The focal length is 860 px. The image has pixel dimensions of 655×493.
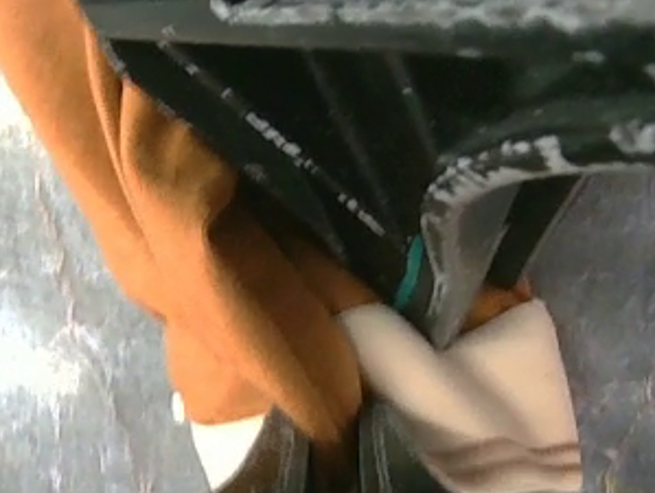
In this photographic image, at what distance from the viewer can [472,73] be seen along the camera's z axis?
0.073 meters

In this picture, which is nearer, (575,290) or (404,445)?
(404,445)

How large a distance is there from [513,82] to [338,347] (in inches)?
2.81

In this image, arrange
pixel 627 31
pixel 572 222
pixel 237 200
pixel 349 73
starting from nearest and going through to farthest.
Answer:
pixel 627 31
pixel 349 73
pixel 237 200
pixel 572 222

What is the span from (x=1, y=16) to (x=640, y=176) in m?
0.123

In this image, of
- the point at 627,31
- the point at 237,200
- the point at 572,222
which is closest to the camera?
the point at 627,31

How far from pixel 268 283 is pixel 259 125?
28mm

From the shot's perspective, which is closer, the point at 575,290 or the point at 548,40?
the point at 548,40

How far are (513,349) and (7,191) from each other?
0.445 feet

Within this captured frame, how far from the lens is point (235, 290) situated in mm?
124

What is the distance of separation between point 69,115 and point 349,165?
2.63 inches

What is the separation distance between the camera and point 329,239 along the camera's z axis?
0.421 feet

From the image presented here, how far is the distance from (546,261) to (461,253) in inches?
2.59

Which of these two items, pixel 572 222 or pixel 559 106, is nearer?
pixel 559 106

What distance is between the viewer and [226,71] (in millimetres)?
105

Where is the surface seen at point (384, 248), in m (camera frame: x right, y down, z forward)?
(0.008, 0.000, 0.127)

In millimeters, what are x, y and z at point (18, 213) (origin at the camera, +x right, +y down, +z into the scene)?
(-77, -8, 217)

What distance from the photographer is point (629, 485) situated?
0.168 m

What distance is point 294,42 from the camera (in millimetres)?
72

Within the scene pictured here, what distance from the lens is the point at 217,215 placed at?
0.411 ft

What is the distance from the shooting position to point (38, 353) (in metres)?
0.225

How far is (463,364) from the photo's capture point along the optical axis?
0.478 ft

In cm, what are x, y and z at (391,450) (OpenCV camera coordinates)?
(0.9, 2.7, 11.3)
